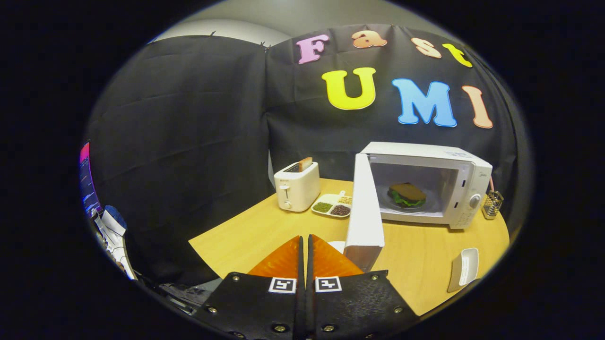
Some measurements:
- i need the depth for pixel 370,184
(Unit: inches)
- Looking through the camera, pixel 370,184 is about 9.1 inches away.
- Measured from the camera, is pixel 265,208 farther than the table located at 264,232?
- yes
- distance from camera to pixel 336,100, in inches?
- In camera coordinates, pixel 336,100 has a depth of 31.3 inches.
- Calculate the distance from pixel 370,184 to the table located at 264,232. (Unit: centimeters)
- The distance of pixel 370,184 from the table located at 264,232 is about 39.1 centimeters.
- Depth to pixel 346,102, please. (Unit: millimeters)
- Seen from the camera, pixel 346,102 lies at a depth of 769 millimeters.
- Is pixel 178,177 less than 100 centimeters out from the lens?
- yes
